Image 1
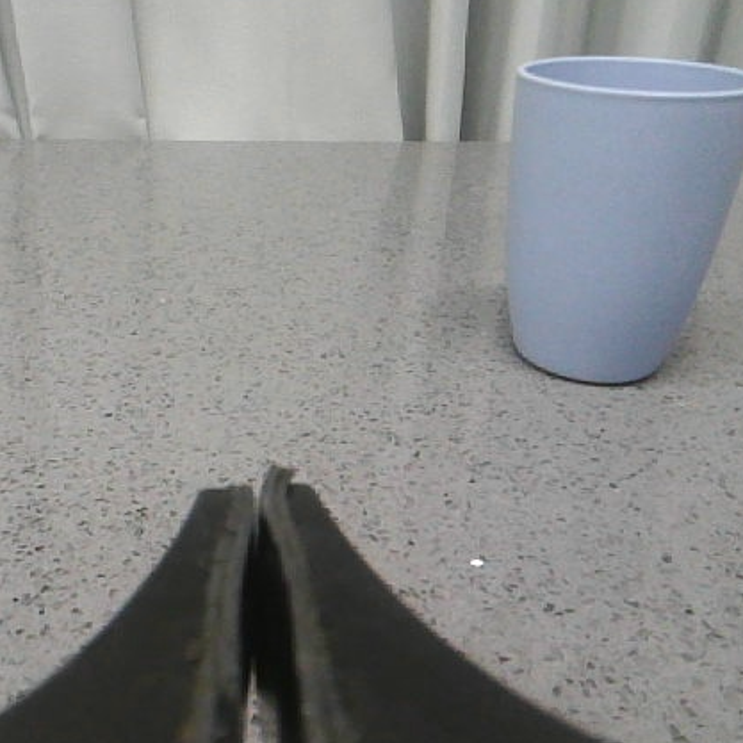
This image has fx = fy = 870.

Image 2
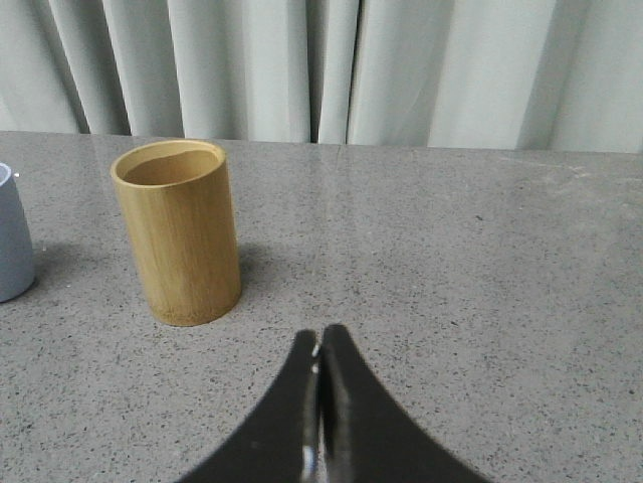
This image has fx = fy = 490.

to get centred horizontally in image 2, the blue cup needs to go right.
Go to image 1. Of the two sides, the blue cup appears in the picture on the right.
